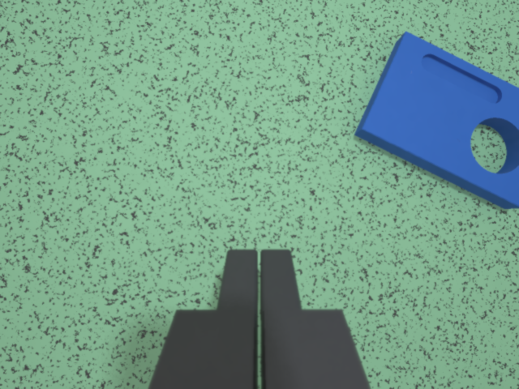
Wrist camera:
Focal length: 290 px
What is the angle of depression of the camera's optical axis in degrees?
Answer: Approx. 84°.
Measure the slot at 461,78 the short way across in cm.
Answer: Approx. 1.2 centimeters.
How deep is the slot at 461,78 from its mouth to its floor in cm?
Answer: Approx. 0.3 centimeters.
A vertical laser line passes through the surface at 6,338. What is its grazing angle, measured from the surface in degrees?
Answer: Approx. 90°.
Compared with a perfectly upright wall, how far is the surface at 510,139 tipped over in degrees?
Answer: Approx. 0°.
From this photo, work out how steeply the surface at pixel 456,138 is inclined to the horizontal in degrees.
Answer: Approx. 0°.
